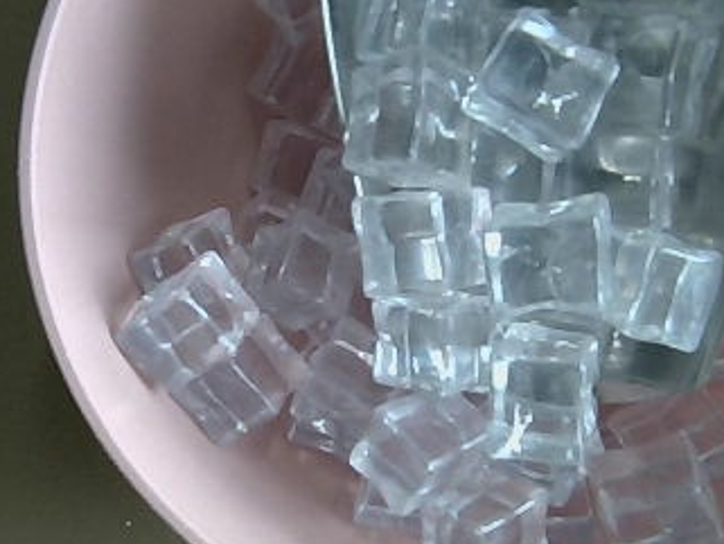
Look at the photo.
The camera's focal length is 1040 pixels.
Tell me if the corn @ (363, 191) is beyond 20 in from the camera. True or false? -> Can't see any corn
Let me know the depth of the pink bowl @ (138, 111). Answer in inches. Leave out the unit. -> 10.2
